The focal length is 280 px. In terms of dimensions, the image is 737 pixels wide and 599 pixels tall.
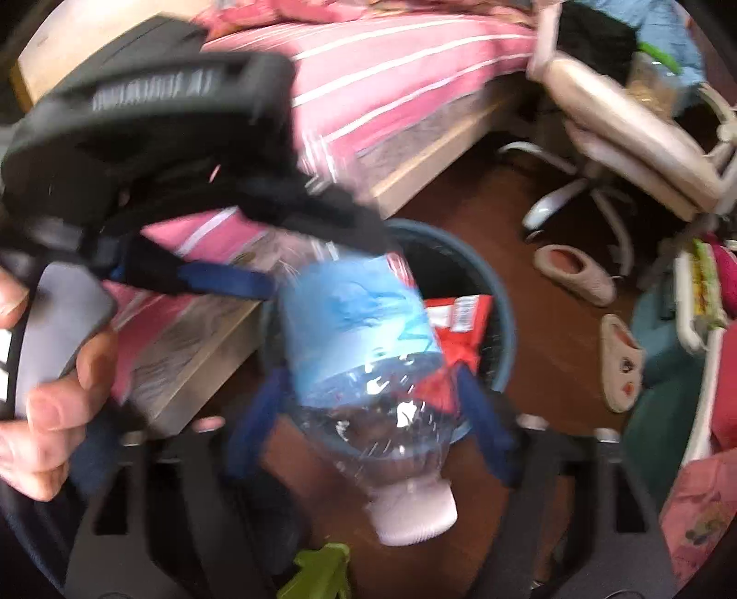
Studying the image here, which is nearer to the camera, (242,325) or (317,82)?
(317,82)

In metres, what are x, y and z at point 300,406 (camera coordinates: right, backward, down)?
(-0.023, -0.088, 0.036)

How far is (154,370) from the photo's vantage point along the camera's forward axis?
0.836 ft

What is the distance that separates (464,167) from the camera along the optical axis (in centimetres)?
84.4

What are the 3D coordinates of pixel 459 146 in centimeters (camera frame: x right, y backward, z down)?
(21.3, -58.5, -35.7)

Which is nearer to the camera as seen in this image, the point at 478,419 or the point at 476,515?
the point at 478,419

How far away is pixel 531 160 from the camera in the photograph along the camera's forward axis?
2.855ft

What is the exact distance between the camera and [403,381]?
0.280 feet

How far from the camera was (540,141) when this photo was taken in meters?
0.854

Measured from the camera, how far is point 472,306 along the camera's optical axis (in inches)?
12.15

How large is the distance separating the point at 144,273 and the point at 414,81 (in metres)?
0.437

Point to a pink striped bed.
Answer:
(392,69)

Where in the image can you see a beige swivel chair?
(622, 129)

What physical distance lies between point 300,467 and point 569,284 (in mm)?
742

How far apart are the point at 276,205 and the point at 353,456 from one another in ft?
0.269

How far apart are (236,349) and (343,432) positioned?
0.338m

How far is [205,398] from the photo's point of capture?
356 mm

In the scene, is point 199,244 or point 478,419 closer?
point 478,419

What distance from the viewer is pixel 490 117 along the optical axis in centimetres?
63.5
